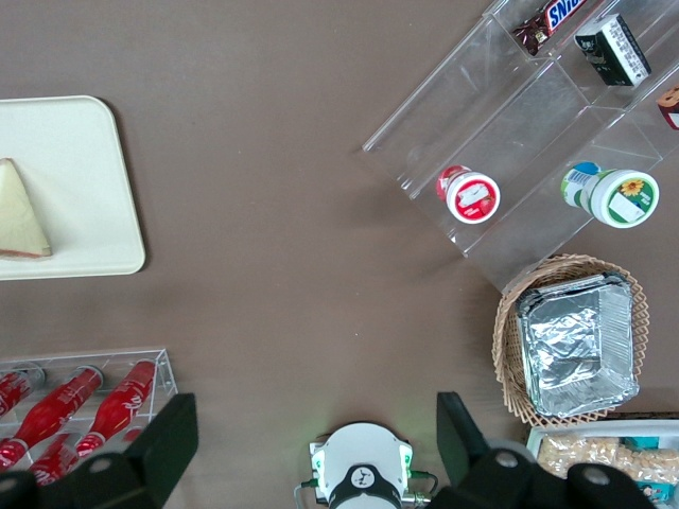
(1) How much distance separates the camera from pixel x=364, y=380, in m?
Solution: 0.732 meters
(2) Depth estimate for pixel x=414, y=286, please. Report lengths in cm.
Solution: 66.9 centimeters
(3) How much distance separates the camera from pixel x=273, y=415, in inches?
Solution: 29.7 inches
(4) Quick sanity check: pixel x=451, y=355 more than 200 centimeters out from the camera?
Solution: no
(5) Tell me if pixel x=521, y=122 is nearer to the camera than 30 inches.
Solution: yes
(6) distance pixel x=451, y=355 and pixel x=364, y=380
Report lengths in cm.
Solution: 15.5 centimeters
